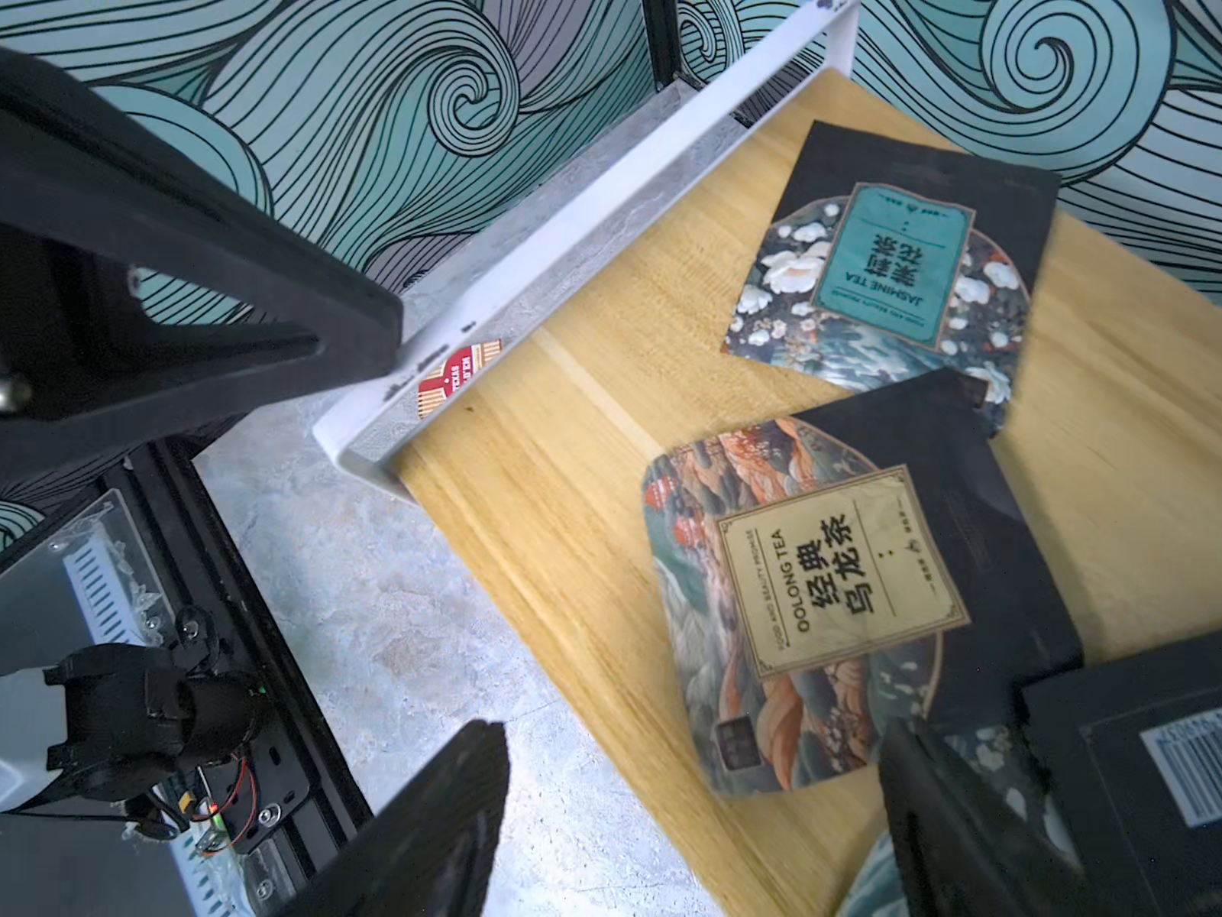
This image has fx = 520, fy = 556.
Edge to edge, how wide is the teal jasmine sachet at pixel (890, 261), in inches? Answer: 3.2 in
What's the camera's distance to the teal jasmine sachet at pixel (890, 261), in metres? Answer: 0.157 m
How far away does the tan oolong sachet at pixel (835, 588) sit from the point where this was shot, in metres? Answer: 0.129 m
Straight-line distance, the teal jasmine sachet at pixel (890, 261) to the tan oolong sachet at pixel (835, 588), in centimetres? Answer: 9.4 cm
